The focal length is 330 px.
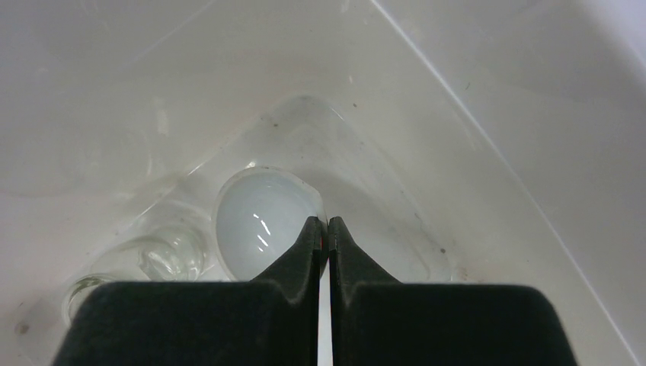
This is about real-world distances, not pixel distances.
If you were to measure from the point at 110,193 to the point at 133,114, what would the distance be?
0.06 metres

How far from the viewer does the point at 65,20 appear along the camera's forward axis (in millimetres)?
209

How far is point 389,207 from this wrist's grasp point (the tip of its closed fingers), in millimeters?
92

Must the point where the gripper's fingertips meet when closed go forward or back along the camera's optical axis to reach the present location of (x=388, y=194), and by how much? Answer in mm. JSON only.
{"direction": "forward", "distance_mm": 80}

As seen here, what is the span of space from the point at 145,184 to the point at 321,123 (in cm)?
12.6

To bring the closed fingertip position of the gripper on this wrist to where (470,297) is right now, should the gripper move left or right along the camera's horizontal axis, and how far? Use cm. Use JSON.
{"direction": "right", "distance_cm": 1.6}

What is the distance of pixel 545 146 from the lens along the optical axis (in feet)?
0.76

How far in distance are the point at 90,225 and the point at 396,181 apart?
0.21 m

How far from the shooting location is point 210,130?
22.0 cm

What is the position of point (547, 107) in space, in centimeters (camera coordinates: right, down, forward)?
(15.4, -5.7, 23.0)

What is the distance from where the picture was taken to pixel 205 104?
0.717ft

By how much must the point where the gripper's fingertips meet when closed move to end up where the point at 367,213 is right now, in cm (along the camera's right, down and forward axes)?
(2.8, 0.3, 8.1)

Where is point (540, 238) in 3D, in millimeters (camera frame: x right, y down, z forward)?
(155, 37, 239)

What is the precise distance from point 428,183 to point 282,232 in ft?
0.37

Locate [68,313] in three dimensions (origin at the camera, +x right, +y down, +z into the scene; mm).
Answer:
(-181, 88, 225)

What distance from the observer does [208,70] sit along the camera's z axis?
21.7 cm

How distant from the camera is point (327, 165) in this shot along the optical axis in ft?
0.74

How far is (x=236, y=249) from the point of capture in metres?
0.18

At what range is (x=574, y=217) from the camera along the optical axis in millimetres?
239

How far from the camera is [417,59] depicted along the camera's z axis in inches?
8.76

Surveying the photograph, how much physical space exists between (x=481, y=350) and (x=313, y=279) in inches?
2.05

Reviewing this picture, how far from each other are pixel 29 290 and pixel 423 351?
11.67 inches
